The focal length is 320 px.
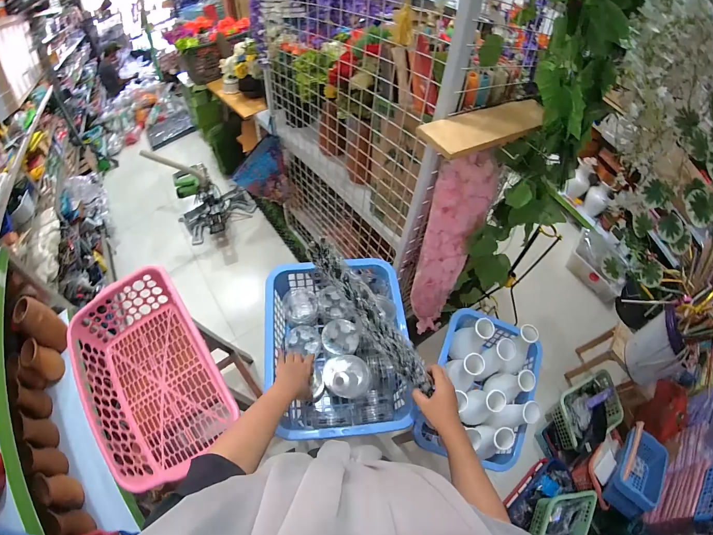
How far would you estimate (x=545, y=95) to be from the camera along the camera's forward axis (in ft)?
1.44

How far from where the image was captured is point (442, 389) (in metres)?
0.51

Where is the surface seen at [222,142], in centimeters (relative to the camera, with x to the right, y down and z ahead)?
(-87.9, -84.3, 187.1)

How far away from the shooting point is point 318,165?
1.14 m

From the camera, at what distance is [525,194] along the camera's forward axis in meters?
0.58

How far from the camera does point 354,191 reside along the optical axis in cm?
103.3

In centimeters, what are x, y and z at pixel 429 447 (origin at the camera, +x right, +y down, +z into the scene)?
(19.0, 44.8, 69.3)

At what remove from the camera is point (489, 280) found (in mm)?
1013

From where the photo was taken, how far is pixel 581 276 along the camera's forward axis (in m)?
1.79

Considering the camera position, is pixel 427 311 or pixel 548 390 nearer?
pixel 427 311

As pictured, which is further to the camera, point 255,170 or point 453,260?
point 255,170

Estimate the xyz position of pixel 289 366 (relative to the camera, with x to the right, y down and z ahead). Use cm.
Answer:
(-13.8, 20.7, 62.8)

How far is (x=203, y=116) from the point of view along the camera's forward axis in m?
2.18

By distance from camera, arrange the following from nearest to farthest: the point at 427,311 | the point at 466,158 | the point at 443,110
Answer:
1. the point at 443,110
2. the point at 466,158
3. the point at 427,311

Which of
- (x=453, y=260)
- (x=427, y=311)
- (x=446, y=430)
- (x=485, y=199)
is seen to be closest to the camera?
(x=446, y=430)

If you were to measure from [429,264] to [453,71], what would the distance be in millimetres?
472

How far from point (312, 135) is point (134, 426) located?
1.07 metres

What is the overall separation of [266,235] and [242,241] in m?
0.15

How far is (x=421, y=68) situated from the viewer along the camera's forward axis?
55.3cm

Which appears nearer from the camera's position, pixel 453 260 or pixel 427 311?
pixel 453 260

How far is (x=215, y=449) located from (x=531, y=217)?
2.767ft

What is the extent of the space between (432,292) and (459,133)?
1.603 feet

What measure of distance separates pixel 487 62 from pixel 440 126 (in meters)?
0.22
